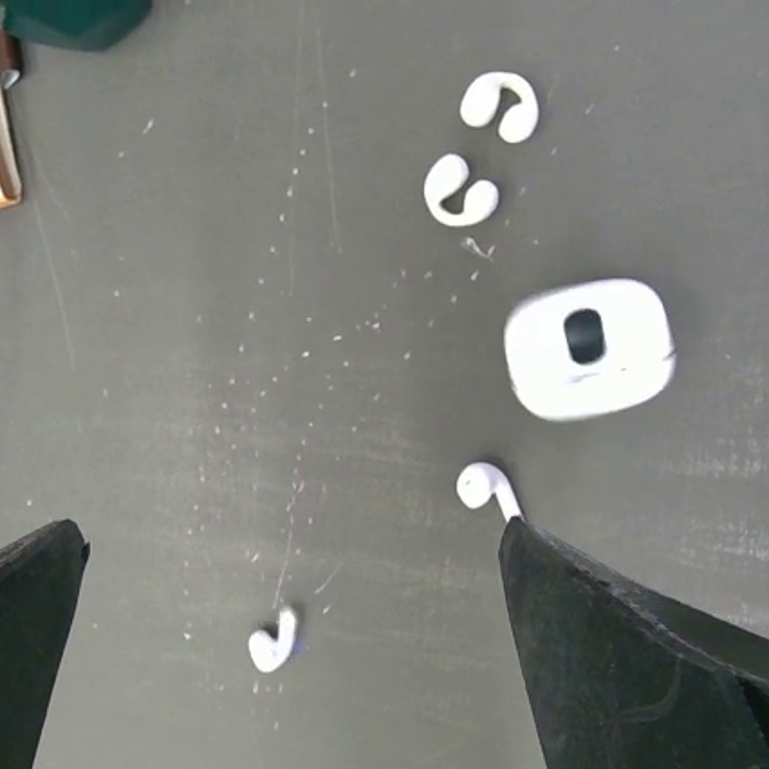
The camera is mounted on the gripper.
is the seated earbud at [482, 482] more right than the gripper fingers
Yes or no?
yes

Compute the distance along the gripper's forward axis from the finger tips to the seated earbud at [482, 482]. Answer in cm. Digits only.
8.1

